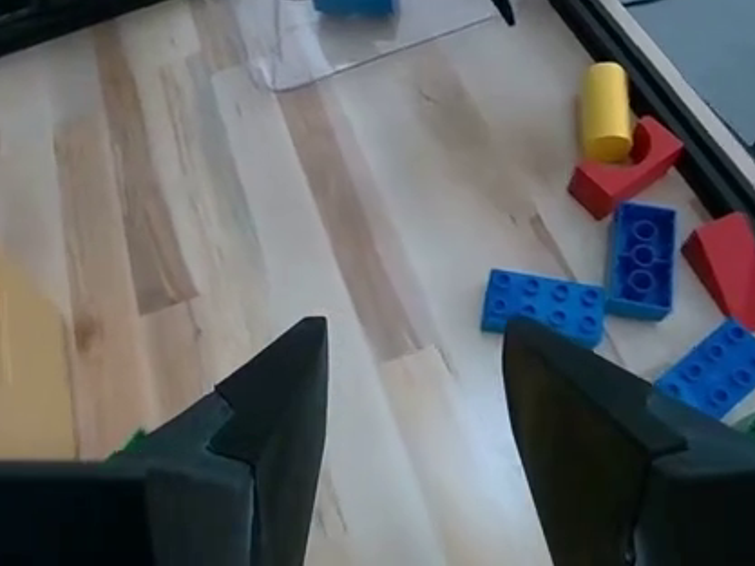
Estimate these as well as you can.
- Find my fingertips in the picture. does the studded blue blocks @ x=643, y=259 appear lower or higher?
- higher
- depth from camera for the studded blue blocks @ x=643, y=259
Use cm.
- 33.4 centimeters
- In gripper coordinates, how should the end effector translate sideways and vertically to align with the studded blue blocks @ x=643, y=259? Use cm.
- 15.4 centimeters to the right; 7.1 centimeters down
